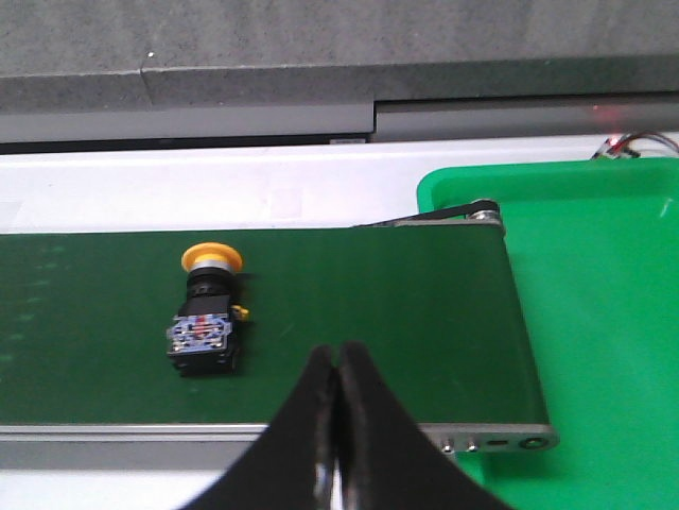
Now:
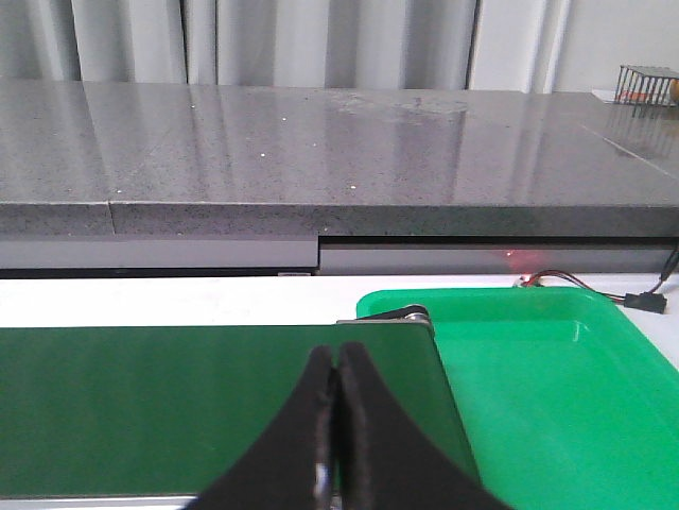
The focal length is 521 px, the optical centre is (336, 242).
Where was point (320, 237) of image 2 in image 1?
[377, 102]
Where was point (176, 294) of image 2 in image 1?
[225, 170]
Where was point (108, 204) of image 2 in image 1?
[140, 73]
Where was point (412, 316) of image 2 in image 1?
[480, 214]
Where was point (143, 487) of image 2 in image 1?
[212, 415]
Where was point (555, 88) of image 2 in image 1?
out of view
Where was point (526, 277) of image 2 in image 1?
[615, 140]
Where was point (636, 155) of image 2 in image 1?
out of view
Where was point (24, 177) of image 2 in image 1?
[47, 38]
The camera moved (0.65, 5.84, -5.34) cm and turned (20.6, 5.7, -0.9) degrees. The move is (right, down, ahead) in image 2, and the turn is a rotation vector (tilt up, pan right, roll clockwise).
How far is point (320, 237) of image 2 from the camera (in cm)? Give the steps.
Match in image 1: (377, 102)
Lens distortion: small
Corrected for the turn = (377, 102) rotated by (-20.6, -5.7, 0.9) degrees = (325, 293)
Parallax in y = 293 - 237 = 56 px
Pixels from centre = 293 - 242 = 51 px
Depth = (focal length · move down - pixels from centre · move ahead) / parallax = (521 · 5.84 - 51 · (-5.34)) / 56 = (3042.64 - (-272.34)) / 56 = 3314.98 / 56 = 59.2 cm
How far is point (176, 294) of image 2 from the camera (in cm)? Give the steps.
Match in image 1: (225, 170)
Lens distortion: small
Corrected for the turn = (225, 170) rotated by (-20.6, -5.7, 0.9) degrees = (166, 358)
Parallax in y = 358 - 294 = 64 px
Pixels from centre = 358 - 242 = 116 px
Depth = (focal length · move down - pixels from centre · move ahead) / parallax = (521 · 5.84 - 116 · (-5.34)) / 64 = (3042.64 - (-619.44)) / 64 = 3662.08 / 64 = 57.2 cm
